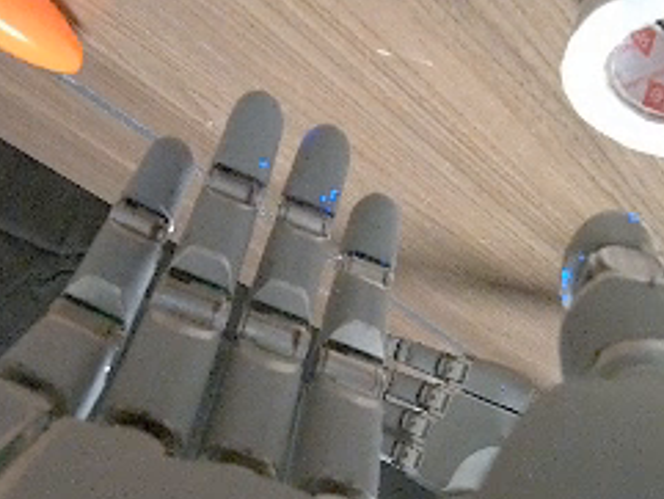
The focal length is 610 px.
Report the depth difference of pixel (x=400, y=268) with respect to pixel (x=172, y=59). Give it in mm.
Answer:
155 mm
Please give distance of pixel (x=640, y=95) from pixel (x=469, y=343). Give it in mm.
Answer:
426 mm
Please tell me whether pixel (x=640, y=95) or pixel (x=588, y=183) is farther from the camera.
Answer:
pixel (x=588, y=183)
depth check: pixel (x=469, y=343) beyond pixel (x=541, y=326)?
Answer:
yes
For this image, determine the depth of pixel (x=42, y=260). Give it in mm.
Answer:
644 mm
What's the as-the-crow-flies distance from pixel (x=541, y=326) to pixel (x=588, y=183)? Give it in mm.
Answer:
210 mm
